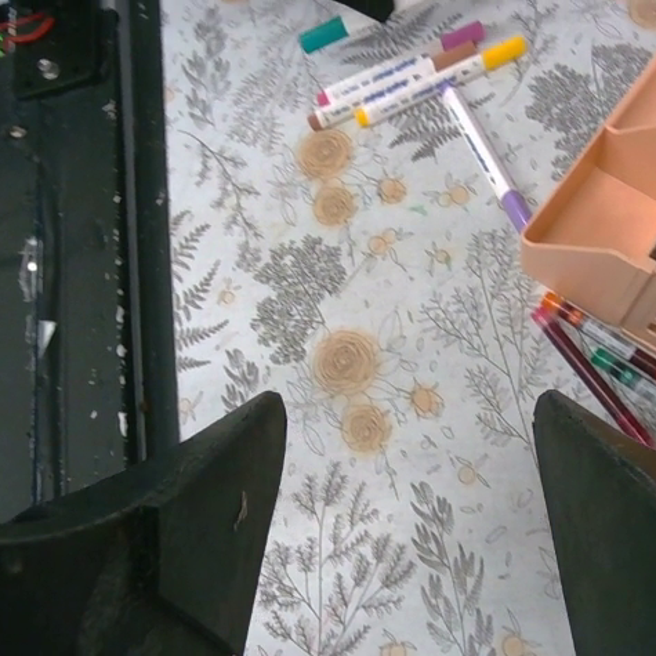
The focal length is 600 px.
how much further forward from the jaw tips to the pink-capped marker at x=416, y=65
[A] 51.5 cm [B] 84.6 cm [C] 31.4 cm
[C] 31.4 cm
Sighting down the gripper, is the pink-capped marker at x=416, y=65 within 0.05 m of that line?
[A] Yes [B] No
[B] No
